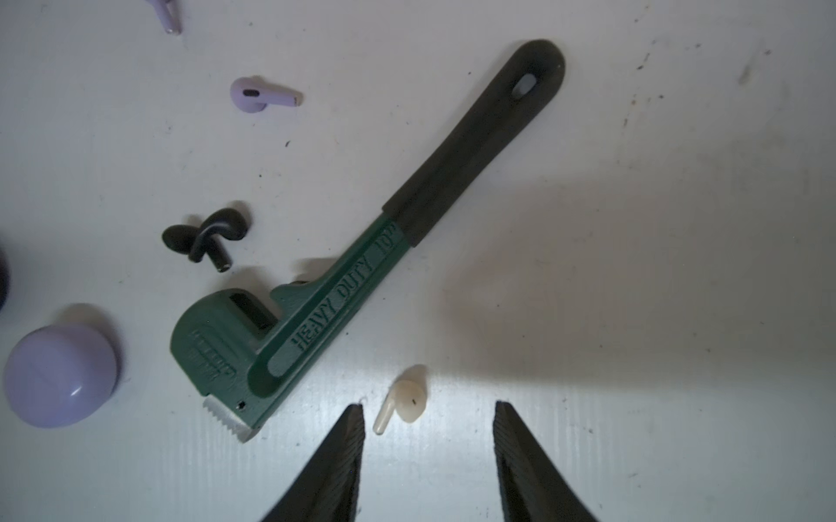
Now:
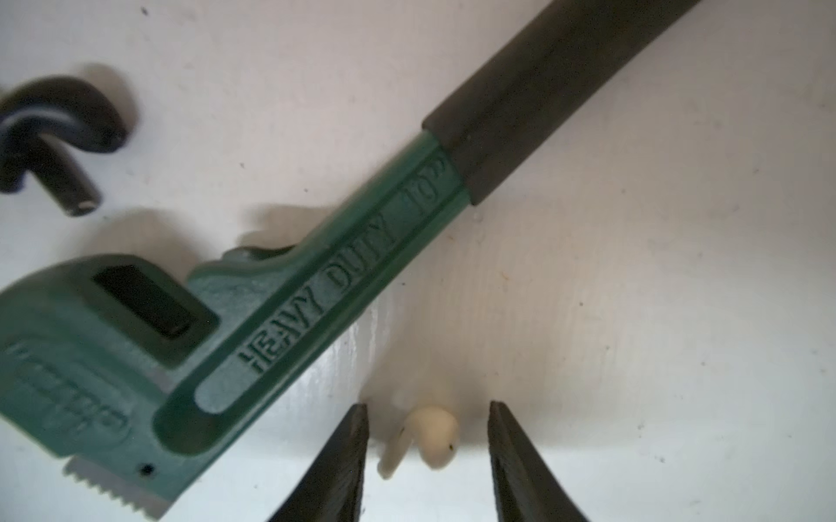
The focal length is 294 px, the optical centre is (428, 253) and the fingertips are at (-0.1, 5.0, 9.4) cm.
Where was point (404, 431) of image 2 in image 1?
[389, 397]
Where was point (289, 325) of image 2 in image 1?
[318, 321]
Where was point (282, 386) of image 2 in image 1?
[312, 356]
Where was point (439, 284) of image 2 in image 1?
[405, 297]
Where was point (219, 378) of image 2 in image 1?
[281, 353]
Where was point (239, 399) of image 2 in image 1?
[290, 367]
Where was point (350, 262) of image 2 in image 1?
[349, 283]
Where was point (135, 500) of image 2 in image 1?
[233, 427]
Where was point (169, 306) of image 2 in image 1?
[259, 314]
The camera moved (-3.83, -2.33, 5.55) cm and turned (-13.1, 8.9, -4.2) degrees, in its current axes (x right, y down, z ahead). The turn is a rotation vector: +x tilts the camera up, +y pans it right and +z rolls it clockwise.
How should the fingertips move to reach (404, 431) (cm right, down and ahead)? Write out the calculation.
Same point in image 1: (389, 397)
Lens distortion: small
With the camera's turn undone = (389, 397) rotated by (13.1, -8.9, 4.2) degrees = (338, 320)
Parallax in y = 320 - 431 = -111 px
Pixels from centre = 320 - 253 = 67 px
Depth = (focal length * move down - pixels from centre * move ahead) / parallax = (294 * (-2.33) - 67 * 5.55) / (-111) = (-685.02 - 371.85) / (-111) = -1056.87 / (-111) = 9.5 cm
Right of the camera ~ -0.8 cm
Down from the camera ~ 5.4 cm
From the fingertips = (right, down, depth) - fingertips = (-0.8, 5.4, 9.5) - (-0.1, 5.0, 9.4) = (-0.7, 0.4, 0.1) cm
Would closing now pinch that exact spot? yes
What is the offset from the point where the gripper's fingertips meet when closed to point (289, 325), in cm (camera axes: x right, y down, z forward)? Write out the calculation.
Same point in image 1: (318, 321)
Lens distortion: small
With the camera's turn undone = (318, 321) rotated by (13.1, -8.9, 4.2) degrees = (263, 245)
Parallax in y = 245 - 325 = -80 px
Pixels from centre = 245 - 253 = -8 px
Depth = (focal length * move down - pixels from centre * move ahead) / parallax = (294 * (-2.33) - (-8) * 5.55) / (-80) = (-685.02 - (-44.4)) / (-80) = -640.62 / (-80) = 8.0 cm
Right of the camera = (x - centre x) * depth / focal length = (289 - 428) * 8.0 / 294 = -3.8 cm
Down from the camera = (y - centre y) * depth / focal length = (325 - 253) * 8.0 / 294 = 2.0 cm
From the fingertips = (right, down, depth) - fingertips = (-3.8, 2.0, 8.0) - (-0.1, 5.0, 9.4) = (-3.7, -3.0, -1.4) cm
Would closing now pinch that exact spot? no
